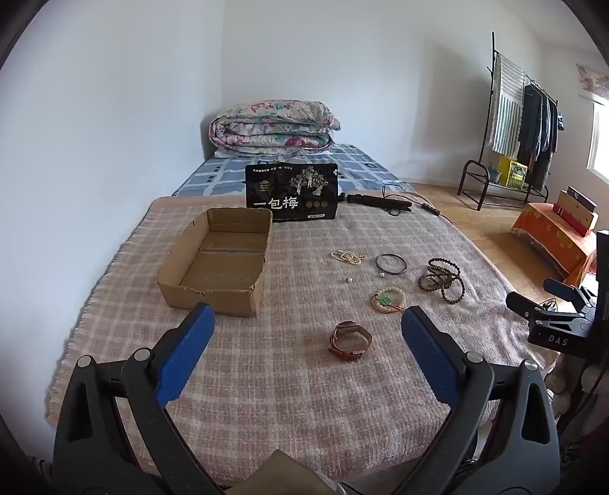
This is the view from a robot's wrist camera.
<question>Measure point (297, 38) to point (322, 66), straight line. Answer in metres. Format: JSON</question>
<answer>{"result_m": 0.3}</answer>
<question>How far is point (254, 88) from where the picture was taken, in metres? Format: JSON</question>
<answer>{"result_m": 1.4}</answer>
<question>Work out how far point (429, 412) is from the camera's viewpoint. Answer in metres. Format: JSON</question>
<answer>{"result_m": 0.2}</answer>
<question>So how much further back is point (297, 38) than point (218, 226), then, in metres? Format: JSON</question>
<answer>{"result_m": 0.7}</answer>
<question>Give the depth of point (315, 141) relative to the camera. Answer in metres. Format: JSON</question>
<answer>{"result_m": 1.3}</answer>
